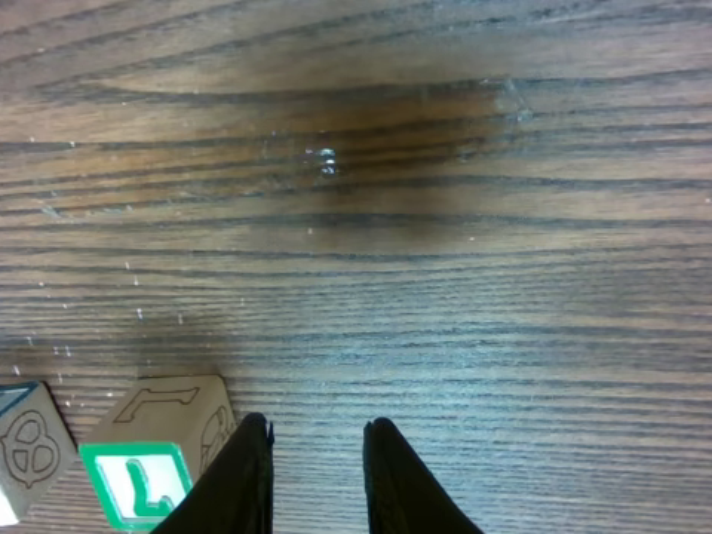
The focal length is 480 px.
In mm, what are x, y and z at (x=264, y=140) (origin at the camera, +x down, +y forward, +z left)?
(-32, 119, 23)

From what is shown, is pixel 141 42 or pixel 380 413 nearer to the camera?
pixel 141 42

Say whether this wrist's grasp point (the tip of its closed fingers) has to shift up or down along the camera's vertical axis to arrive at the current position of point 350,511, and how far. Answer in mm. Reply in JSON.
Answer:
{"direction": "down", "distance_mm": 46}

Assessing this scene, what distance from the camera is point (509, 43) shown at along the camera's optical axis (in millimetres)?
107

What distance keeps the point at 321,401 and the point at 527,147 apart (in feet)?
0.297

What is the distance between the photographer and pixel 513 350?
133mm

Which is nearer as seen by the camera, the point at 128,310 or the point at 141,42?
the point at 141,42

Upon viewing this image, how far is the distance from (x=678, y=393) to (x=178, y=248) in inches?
5.57

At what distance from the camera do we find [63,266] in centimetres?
13.8

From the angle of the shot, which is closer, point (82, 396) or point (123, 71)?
point (123, 71)

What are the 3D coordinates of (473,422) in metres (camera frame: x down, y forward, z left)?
(0.045, 0.142, -0.034)

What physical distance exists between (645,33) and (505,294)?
2.58 inches

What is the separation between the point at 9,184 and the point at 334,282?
9.6 centimetres

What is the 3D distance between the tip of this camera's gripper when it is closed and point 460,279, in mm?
56

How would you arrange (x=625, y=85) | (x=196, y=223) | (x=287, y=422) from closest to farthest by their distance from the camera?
(x=625, y=85)
(x=196, y=223)
(x=287, y=422)

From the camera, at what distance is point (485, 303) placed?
12.9 cm

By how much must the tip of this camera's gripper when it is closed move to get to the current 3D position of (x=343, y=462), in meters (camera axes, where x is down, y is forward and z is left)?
(0.027, 0.058, -0.001)

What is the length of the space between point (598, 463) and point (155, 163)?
15.1 cm

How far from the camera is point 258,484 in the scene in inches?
2.93

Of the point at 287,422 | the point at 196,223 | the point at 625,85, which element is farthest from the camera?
the point at 287,422

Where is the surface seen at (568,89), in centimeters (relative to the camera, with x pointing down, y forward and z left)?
(-4.0, 10.9, -4.7)

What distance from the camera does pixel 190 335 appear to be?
142 millimetres

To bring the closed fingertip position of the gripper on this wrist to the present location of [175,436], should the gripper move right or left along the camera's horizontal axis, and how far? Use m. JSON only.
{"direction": "left", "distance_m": 0.041}

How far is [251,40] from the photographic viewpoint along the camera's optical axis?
0.367 feet

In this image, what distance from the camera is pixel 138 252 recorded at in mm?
134

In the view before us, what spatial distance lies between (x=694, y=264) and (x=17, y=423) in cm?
19.2

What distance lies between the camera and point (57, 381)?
0.153m
